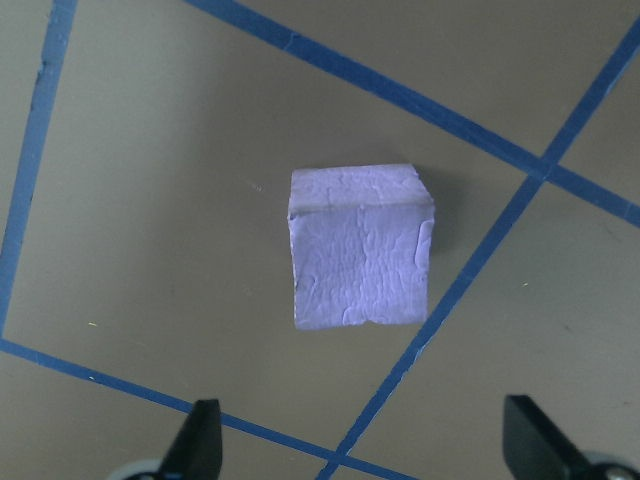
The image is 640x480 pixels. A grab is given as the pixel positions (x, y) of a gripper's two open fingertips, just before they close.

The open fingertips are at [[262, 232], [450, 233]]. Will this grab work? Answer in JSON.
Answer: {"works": true}

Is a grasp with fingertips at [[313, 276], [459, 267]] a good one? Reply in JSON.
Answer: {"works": false, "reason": "finger_hits_object"}

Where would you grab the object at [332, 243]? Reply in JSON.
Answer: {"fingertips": [[275, 244], [439, 235]]}

